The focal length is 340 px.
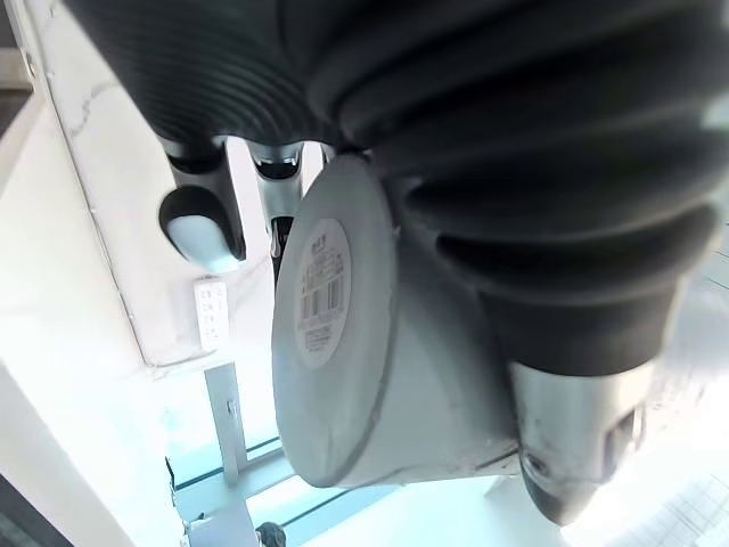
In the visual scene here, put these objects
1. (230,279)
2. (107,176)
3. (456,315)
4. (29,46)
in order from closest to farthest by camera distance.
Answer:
(456,315) → (29,46) → (107,176) → (230,279)

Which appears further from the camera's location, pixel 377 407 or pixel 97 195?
pixel 97 195

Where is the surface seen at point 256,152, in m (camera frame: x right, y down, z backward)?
(-0.042, -0.047, -0.124)

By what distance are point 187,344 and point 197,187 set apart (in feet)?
2.999

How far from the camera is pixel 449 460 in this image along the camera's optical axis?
0.267 ft

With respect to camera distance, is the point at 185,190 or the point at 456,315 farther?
the point at 185,190

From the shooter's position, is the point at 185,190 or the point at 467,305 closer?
the point at 467,305

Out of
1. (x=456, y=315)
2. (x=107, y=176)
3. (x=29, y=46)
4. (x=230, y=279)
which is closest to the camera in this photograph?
(x=456, y=315)

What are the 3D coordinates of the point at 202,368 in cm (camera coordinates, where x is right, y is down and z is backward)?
(-48.4, 23.9, -97.3)

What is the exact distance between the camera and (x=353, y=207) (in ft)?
0.272

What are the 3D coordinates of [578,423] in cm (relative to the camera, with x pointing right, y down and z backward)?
(4.4, 3.0, -7.4)

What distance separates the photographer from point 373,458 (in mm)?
75

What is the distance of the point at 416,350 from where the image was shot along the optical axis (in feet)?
0.243

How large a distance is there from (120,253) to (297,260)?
2.466 ft

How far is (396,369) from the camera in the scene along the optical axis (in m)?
0.073

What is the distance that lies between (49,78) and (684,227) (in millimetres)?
707

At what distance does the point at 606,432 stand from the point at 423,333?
4.4 centimetres

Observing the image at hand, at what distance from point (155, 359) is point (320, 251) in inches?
38.14

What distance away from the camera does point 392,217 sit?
2.84 inches

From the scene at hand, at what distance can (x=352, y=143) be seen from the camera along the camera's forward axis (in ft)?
0.252

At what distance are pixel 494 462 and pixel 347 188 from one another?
0.258ft

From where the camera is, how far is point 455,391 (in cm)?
7.7

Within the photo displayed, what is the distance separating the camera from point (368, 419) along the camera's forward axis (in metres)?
0.074
